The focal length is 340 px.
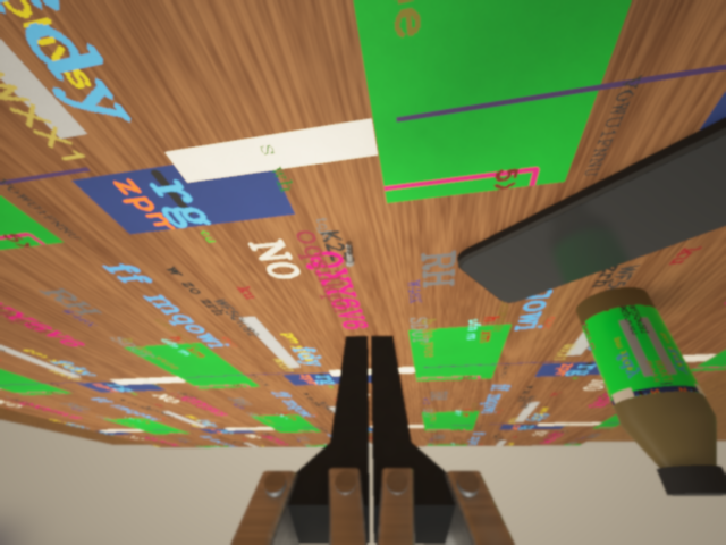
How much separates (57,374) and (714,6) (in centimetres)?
63.5

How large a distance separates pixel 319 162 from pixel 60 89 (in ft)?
0.353

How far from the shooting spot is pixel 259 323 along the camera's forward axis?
0.302 metres

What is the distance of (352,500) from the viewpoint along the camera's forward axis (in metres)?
0.069

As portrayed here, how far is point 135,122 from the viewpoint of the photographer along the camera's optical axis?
0.148m

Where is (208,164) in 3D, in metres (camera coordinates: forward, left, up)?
(0.165, 0.076, 0.053)

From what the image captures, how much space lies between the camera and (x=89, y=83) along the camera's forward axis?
135 mm

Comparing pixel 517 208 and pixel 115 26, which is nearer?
pixel 115 26

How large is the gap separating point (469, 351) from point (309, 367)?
0.586ft

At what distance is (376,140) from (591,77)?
8.6cm

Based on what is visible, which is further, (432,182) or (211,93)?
(432,182)

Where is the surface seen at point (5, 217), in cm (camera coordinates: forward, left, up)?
(19.9, 21.1, 3.2)

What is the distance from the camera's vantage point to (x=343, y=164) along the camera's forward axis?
163 millimetres

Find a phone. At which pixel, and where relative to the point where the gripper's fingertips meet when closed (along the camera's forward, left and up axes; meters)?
[609, 220], offset (0.060, -0.128, 0.057)

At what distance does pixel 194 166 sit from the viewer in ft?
0.546

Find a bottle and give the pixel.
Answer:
(653, 390)

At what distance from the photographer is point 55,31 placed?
12.1cm

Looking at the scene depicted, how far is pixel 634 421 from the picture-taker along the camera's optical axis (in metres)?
0.208

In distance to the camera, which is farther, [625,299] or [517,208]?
[625,299]

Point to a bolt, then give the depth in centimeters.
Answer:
(349, 254), 21.2 centimeters
